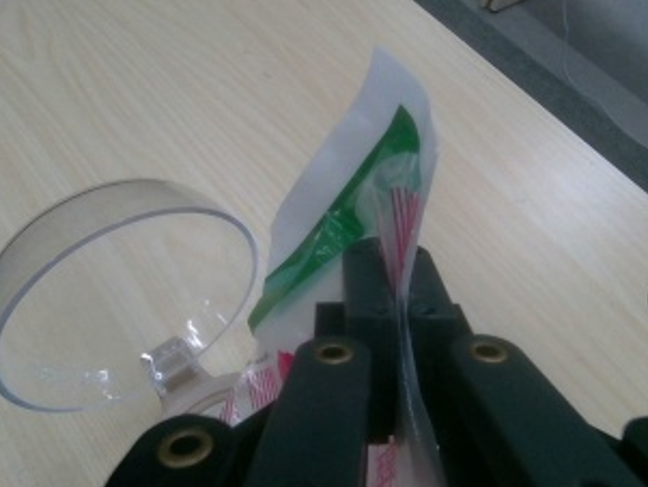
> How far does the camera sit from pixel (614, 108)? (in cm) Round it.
Maybe 147 cm.
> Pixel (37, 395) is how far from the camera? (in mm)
Roughly 133 mm.
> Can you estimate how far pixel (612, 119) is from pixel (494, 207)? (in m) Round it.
roughly 1.38 m
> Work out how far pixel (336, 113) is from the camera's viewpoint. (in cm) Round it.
Estimated at 39 cm.
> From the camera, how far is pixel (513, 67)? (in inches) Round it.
59 in, roughly.
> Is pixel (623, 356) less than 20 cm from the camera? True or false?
false
